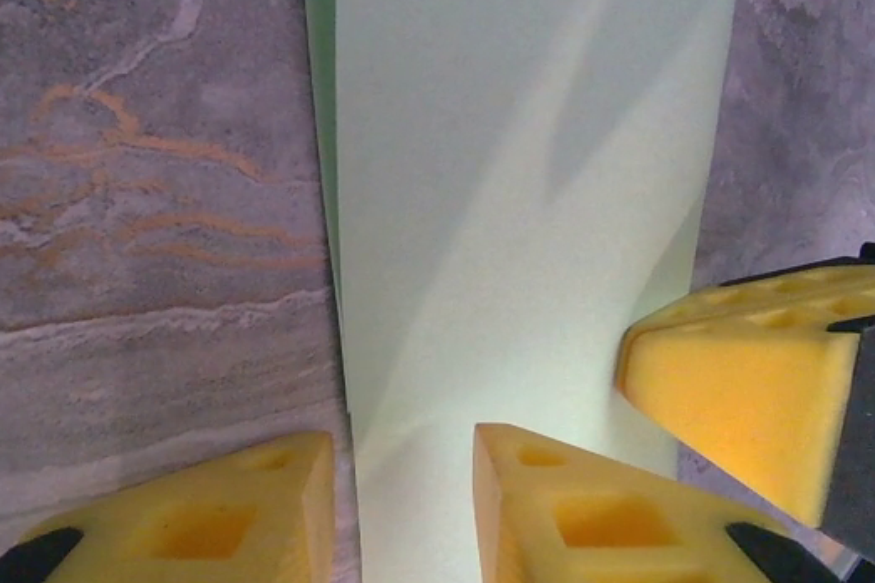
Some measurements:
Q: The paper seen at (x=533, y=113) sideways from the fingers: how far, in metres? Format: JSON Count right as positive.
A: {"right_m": 0.021}
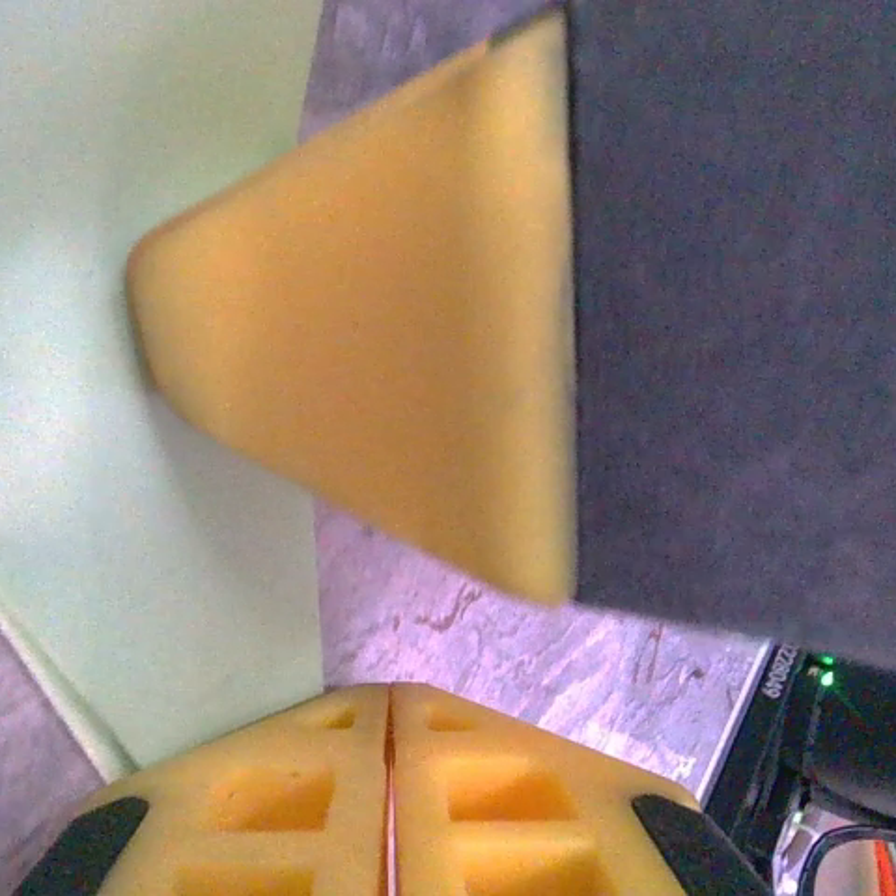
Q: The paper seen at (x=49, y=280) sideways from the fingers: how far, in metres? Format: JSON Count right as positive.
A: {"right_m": -0.028}
